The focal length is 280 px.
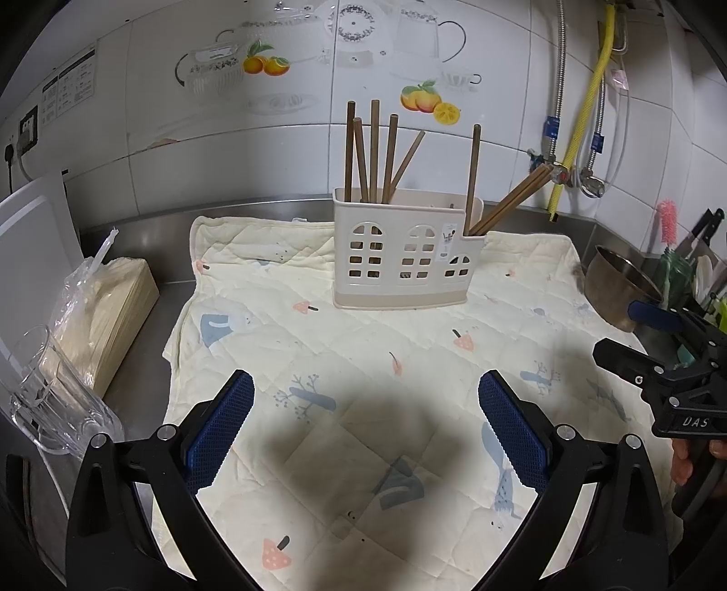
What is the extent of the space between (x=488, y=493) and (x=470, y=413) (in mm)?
85

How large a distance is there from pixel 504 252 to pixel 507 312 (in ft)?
0.491

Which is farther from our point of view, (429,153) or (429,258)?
(429,153)

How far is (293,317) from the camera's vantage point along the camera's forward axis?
1.114 feet

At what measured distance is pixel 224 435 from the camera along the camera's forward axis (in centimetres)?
7.9

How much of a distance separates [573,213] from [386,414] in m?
0.615

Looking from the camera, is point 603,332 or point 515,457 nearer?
point 515,457

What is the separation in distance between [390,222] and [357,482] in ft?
0.834

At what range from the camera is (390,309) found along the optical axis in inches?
14.45

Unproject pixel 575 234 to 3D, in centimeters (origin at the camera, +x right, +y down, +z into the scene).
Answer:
(49.0, -13.9, 51.3)

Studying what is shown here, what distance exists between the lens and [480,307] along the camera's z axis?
1.264ft

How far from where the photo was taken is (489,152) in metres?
0.403

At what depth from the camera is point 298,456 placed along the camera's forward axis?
0.661 ft

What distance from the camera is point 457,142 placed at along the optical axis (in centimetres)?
38.6

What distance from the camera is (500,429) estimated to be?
86mm

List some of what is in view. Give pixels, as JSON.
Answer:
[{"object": "clear plastic jug", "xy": [49, 391]}]

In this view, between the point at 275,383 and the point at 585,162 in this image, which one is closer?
the point at 275,383

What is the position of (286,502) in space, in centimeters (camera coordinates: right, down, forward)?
(-6.2, 16.2, 16.6)
